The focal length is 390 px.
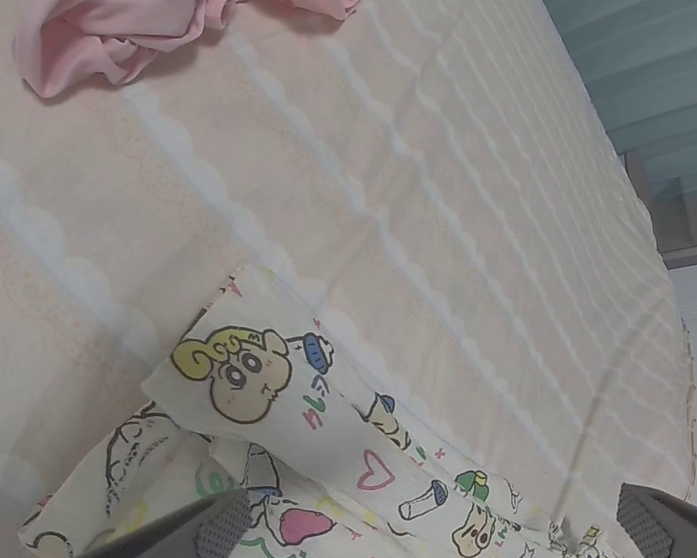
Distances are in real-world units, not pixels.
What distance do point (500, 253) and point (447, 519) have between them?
261mm

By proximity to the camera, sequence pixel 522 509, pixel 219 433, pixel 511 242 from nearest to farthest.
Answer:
pixel 219 433 → pixel 522 509 → pixel 511 242

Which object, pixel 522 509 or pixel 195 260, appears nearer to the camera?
pixel 195 260

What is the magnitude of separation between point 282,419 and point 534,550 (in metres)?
0.276

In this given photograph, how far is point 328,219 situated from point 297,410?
0.123 meters

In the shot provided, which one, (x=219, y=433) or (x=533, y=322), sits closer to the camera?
(x=219, y=433)

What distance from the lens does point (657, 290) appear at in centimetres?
73.4

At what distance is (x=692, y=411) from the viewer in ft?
2.317

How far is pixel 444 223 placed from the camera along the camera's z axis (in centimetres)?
32.3

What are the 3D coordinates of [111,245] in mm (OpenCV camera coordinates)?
(-106, -15, 166)

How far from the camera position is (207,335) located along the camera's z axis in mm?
158

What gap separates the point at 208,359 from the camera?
153 millimetres

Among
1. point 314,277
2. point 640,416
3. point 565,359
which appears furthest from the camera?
point 640,416

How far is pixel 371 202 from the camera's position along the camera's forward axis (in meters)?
0.272

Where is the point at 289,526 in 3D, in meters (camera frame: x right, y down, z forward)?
(-0.032, 0.115, 0.167)

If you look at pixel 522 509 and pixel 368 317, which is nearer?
pixel 368 317

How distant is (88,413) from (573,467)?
0.507 m

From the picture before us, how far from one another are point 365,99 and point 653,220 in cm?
159.2

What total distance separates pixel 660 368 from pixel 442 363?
666 millimetres

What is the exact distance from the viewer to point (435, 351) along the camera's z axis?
0.284m

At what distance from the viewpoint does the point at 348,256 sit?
24.8 cm

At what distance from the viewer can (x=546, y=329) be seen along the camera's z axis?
424 mm

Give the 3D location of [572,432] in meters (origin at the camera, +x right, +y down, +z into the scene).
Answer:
(0.282, 0.199, 0.425)
